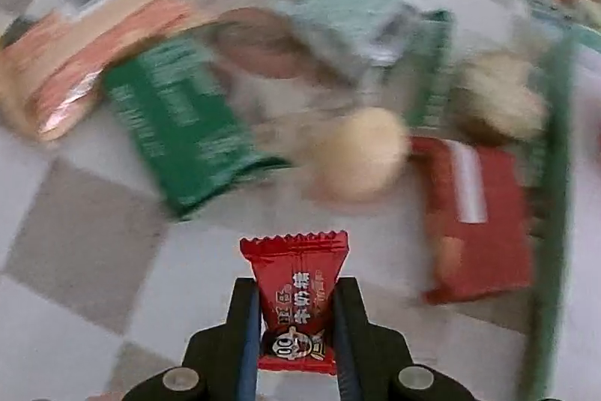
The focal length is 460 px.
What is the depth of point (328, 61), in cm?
22.7
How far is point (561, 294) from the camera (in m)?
0.171
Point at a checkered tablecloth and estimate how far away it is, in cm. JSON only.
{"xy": [83, 214], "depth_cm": 19.2}
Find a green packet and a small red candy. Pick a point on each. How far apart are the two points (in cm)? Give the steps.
Green packet: pixel (180, 124), depth ≈ 18.3 cm
Small red candy: pixel (297, 297), depth ≈ 11.8 cm
Offset across the image ≈ 7.0 cm
Depth offset = 18.3 - 11.8 = 6.5 cm
Total distance = √(offset across the image² + depth offset²) = √(7.0² + 6.5²) = 9.6 cm
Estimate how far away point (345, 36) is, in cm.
20.3
